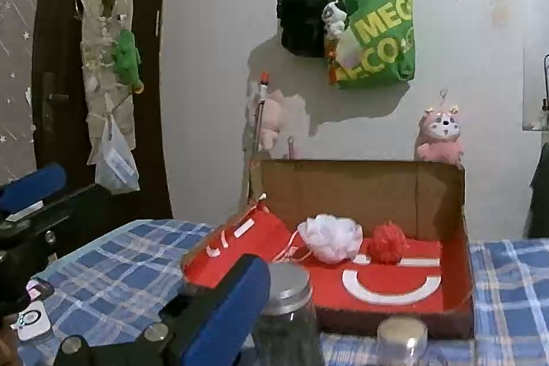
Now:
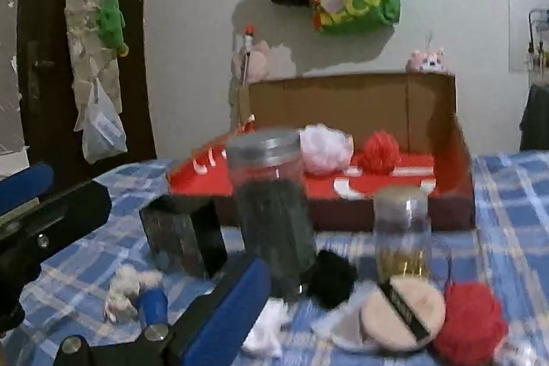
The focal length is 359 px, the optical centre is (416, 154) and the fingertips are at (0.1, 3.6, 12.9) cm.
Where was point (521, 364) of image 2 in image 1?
out of view
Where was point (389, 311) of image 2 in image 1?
out of view
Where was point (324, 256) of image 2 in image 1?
out of view
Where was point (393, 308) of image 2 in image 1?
out of view
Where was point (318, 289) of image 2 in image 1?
out of view
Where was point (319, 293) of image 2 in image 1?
out of view
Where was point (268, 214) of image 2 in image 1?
[281, 343]
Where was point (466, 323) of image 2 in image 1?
out of view
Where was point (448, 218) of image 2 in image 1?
[448, 327]
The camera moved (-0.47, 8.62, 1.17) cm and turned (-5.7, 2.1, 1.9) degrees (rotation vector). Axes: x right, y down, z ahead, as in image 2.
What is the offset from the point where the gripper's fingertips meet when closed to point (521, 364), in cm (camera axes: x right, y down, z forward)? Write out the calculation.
In image 1: out of view, so can't triangulate
Estimated depth ≈ 17.1 cm
Right of the camera ≈ 6.0 cm
Down from the camera ≈ 11.9 cm
From the fingertips = (right, down, depth) - fingertips = (6.0, 11.9, 17.1) - (0.1, 3.6, 12.9) = (5.9, 8.3, 4.2) cm
Would the fingertips close on that exact spot? no
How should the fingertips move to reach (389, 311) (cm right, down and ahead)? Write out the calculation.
In image 1: out of view, so can't triangulate
Estimated depth ≈ 21.4 cm
Right of the camera ≈ -1.7 cm
Down from the camera ≈ 10.1 cm
From the fingertips = (right, down, depth) - fingertips = (-1.7, 10.1, 21.4) - (0.1, 3.6, 12.9) = (-1.8, 6.5, 8.5) cm
Would the fingertips close on that exact spot? no
